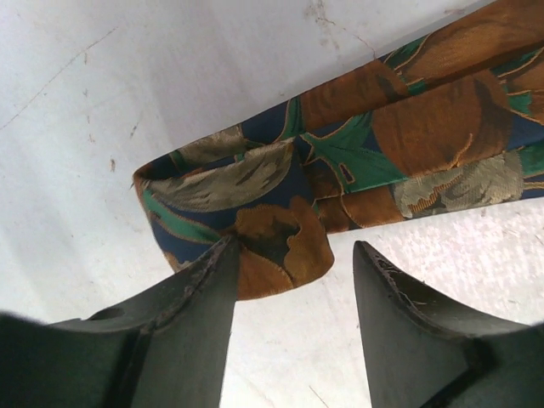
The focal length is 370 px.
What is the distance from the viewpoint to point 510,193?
0.14m

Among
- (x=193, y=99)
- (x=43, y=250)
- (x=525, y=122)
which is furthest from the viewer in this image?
(x=43, y=250)

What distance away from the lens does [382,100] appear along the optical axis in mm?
151

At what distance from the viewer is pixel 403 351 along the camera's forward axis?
0.08m

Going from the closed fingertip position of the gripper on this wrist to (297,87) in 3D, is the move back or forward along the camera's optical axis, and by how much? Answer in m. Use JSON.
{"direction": "forward", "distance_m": 0.022}

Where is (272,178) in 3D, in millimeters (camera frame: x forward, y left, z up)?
(147, 0, 10)

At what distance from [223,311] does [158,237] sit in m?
0.06

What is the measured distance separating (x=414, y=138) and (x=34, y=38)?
224mm

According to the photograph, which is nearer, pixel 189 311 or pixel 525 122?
pixel 189 311

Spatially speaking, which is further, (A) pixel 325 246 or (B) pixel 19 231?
(B) pixel 19 231

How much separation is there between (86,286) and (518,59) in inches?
11.83

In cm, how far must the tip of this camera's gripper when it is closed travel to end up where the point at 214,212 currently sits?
3.5

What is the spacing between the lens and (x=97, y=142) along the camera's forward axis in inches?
9.13

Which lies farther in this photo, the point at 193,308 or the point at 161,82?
the point at 161,82

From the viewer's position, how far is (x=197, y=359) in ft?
0.30

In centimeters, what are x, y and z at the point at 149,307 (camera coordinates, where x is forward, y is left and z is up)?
(8.2, 2.7, -2.3)

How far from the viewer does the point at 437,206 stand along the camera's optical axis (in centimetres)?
15.5

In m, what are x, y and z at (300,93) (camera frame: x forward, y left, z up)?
(0.171, -0.014, 0.052)

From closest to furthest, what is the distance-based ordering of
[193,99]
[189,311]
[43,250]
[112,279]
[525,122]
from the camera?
[189,311], [525,122], [193,99], [112,279], [43,250]

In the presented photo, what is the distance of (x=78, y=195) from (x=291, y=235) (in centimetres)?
17.4

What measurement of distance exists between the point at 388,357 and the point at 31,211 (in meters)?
0.28

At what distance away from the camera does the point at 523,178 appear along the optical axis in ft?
0.44

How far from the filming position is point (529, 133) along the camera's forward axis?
12.6cm

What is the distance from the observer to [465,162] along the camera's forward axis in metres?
0.14

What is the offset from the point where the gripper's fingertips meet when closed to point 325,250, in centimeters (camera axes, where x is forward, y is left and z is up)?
(0.6, -1.4, -0.2)

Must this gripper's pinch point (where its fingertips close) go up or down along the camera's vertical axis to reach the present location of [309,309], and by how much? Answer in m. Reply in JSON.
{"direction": "down", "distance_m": 0.043}
